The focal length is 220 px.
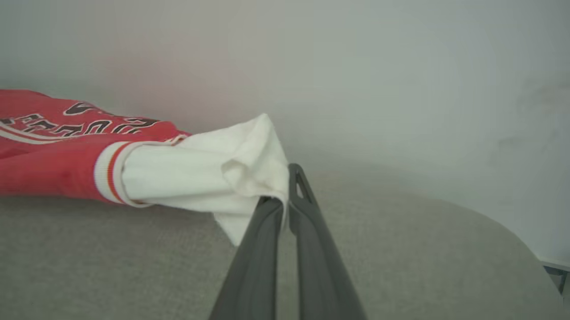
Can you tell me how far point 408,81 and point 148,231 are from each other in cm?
37.4

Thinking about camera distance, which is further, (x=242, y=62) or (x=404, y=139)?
(x=404, y=139)

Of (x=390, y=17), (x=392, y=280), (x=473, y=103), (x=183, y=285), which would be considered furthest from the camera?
(x=473, y=103)

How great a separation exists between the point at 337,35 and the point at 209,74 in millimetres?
216

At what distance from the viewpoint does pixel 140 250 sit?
0.152 m

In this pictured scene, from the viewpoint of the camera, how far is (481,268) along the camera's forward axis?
0.662ft

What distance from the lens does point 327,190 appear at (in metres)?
0.232

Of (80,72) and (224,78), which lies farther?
(80,72)

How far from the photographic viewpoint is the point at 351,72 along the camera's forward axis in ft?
1.083

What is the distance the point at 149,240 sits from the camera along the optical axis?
158 millimetres

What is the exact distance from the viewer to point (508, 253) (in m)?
0.227

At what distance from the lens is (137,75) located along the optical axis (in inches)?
15.50

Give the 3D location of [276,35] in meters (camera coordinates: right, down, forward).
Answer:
(-0.011, -0.177, 0.311)

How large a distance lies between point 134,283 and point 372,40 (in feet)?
1.195

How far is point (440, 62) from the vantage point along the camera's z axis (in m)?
0.299

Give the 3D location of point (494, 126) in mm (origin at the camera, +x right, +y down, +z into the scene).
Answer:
(350, -53, 347)

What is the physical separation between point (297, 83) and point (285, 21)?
3.59 inches

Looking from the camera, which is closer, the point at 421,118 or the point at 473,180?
the point at 421,118

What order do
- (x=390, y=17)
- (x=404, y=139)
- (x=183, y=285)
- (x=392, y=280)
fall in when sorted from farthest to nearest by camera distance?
1. (x=404, y=139)
2. (x=390, y=17)
3. (x=392, y=280)
4. (x=183, y=285)

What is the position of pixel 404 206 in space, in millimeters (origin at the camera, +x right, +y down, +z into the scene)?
(134, 54, 241)

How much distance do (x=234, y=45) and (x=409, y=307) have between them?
0.376 metres

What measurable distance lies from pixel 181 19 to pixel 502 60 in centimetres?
45.8

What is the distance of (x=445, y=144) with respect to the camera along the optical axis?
0.387 m
